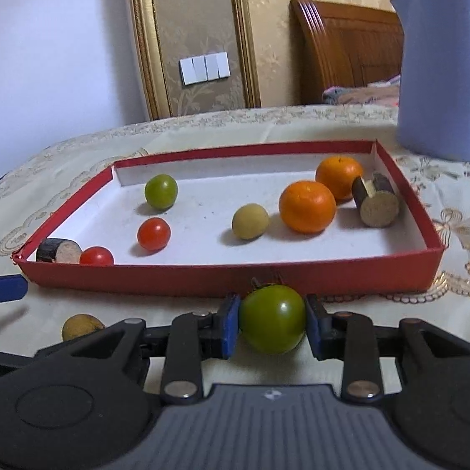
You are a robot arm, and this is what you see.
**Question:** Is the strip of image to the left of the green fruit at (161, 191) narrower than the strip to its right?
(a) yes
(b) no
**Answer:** a

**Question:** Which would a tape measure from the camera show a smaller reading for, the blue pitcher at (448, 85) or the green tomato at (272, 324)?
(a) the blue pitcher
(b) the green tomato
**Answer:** b

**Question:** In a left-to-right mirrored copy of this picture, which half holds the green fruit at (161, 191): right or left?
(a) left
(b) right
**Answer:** b

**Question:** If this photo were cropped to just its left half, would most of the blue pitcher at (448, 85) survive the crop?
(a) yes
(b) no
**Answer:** b

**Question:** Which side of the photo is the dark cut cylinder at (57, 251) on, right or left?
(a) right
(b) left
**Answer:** b

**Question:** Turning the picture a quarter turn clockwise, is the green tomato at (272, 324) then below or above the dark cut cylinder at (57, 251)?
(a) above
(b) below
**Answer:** b

